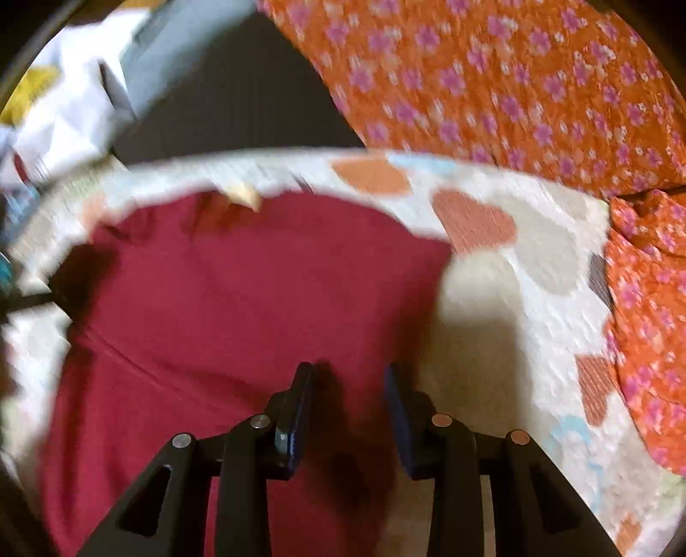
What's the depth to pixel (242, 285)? The camera is 17.3 cm from pixel (242, 285).
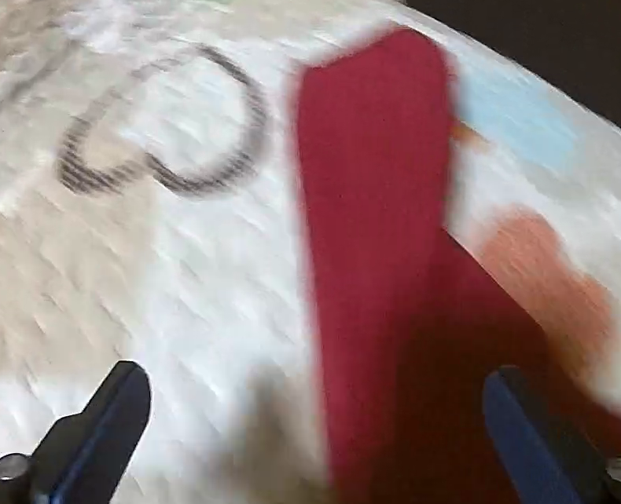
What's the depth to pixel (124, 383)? The camera is 10.1 cm from pixel (124, 383).
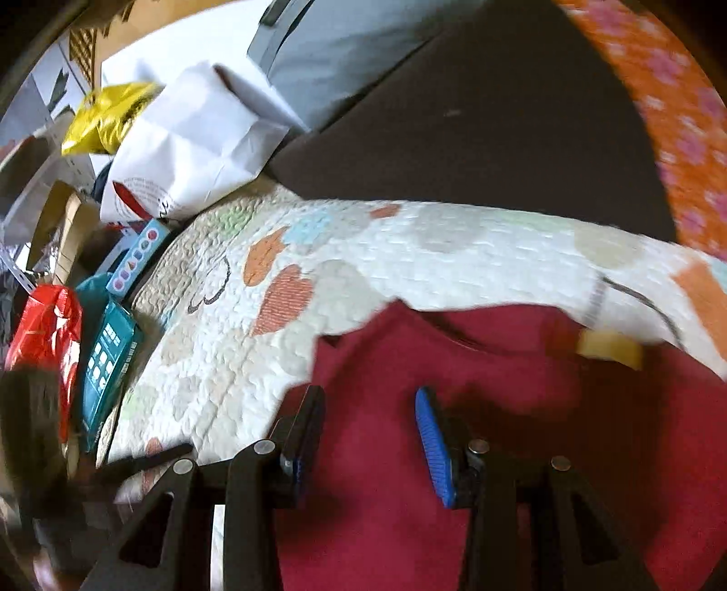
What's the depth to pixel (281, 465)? The camera is 7.4 cm from pixel (281, 465).
